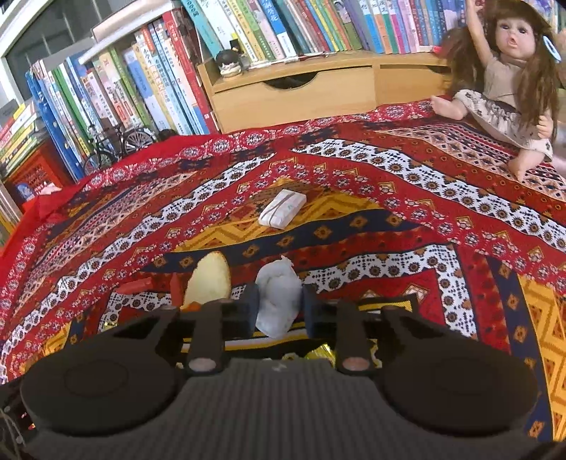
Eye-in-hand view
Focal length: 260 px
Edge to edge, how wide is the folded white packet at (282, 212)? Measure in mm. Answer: 27 millimetres
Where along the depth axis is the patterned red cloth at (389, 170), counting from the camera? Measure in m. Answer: 0.251 metres
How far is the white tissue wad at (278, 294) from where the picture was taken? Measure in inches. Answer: 5.0 inches
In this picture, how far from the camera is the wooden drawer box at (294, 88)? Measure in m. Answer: 0.335 metres
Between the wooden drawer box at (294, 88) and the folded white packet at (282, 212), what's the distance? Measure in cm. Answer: 20.9 centimetres
